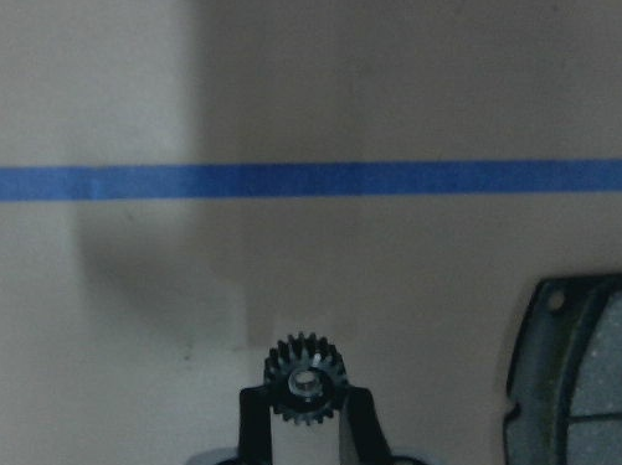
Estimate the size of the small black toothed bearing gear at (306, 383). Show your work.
True size ≈ 2.2 cm
Edges: (306, 337), (306, 423)
Size in the image = 423 − 337 = 86 px
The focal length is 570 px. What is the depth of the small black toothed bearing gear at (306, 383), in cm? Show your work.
Distance = focal length × true size ÷ size in the image = 570 × 2.2 ÷ 86 = 14.6 cm
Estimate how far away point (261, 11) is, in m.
0.142
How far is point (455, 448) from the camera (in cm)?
18.5
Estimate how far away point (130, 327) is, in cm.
16.5
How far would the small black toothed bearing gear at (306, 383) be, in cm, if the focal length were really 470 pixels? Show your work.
Distance = focal length × true size ÷ size in the image = 470 × 2.2 ÷ 86 = 12.0 cm
